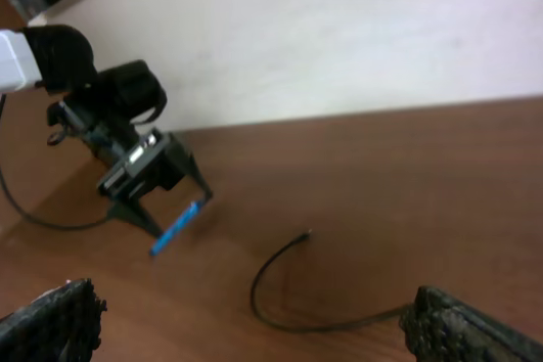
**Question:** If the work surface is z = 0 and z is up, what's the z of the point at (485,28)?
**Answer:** 112 mm

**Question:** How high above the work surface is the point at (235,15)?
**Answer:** 226 mm

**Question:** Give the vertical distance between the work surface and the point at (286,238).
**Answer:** 0 mm

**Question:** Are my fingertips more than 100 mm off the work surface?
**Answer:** Yep

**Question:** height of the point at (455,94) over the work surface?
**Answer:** 16 mm

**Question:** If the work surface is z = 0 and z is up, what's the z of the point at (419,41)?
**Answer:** 112 mm

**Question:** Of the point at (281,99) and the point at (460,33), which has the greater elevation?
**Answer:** The point at (460,33)

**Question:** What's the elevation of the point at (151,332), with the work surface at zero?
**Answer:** 0 mm

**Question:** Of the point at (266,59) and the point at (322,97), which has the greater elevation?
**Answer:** The point at (266,59)

